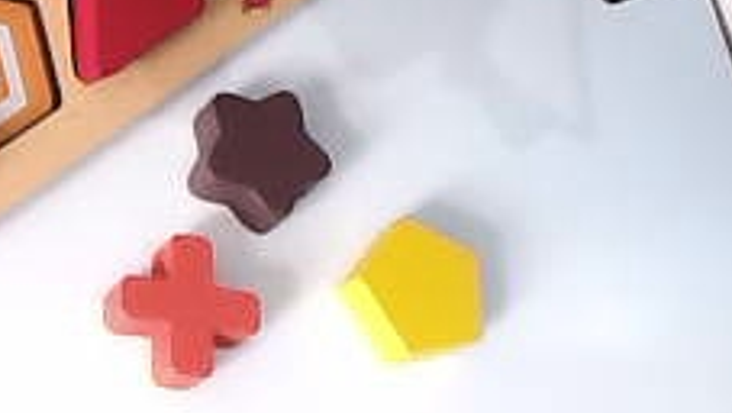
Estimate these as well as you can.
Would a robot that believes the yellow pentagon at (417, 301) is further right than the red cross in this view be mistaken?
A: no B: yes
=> A
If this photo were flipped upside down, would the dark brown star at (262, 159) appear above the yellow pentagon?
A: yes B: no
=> B
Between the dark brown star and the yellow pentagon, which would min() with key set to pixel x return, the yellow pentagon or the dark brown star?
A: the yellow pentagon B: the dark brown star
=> B
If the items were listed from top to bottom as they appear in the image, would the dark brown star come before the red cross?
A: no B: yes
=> B
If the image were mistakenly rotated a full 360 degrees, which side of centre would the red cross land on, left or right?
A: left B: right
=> A
